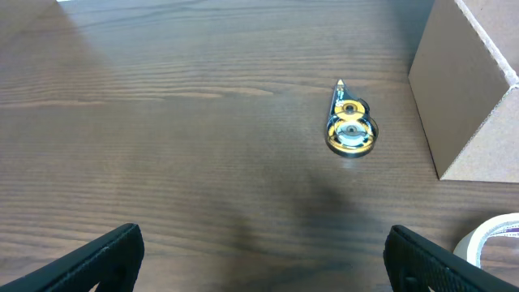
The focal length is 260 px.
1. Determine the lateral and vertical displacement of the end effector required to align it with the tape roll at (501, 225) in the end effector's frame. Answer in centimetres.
15.5 cm to the right and 4.8 cm down
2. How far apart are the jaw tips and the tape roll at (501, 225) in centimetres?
approximately 17.3 cm
